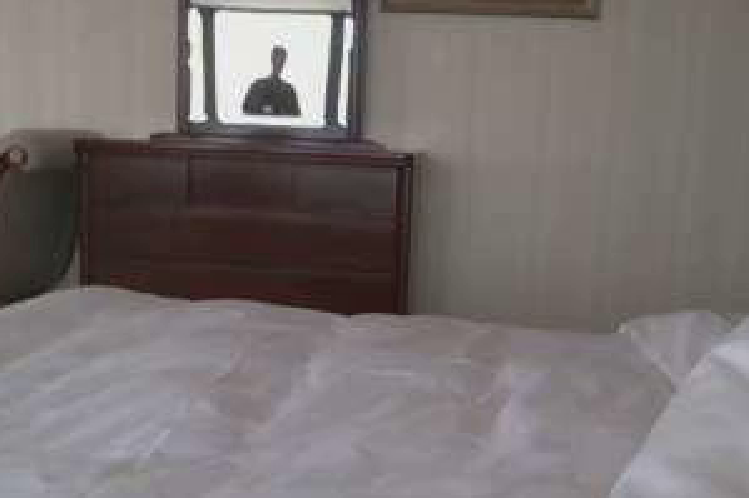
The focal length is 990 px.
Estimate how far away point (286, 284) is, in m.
3.366
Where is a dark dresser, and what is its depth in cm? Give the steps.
Position in the image: (194, 218)
Endpoints: (82, 214), (410, 232)
Size in the image = sqrt((410 - 82)^2 + (232 - 214)^2) = 328 px
Physical size: about 112.9 cm
Depth = focal length * physical size / size in the image = 990 * 112.9 / 328 = 340.8 cm
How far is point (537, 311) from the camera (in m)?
3.812
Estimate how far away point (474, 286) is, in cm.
382.2
